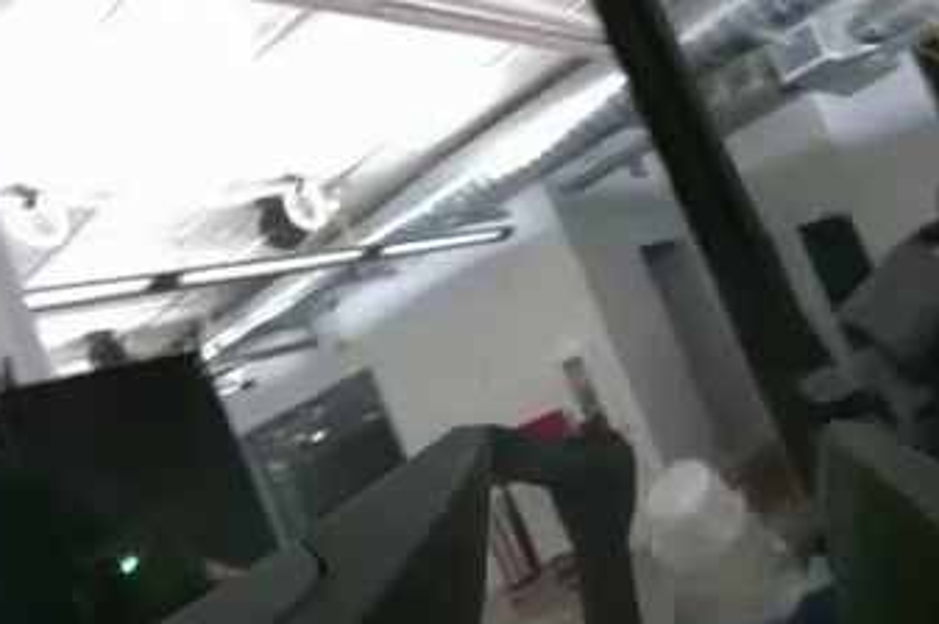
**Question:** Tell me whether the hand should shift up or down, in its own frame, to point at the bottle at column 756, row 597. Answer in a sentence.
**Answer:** For pointing at the bottle at column 756, row 597, the required vertical shift in gripper coordinates is down.

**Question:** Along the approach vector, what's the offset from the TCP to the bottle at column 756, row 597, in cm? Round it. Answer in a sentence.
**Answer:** The approach depth from the fingertips to the bottle at column 756, row 597 is about 11 cm.

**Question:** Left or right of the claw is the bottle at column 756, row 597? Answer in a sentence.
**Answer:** Measured against the claw, the bottle at column 756, row 597 lies right.

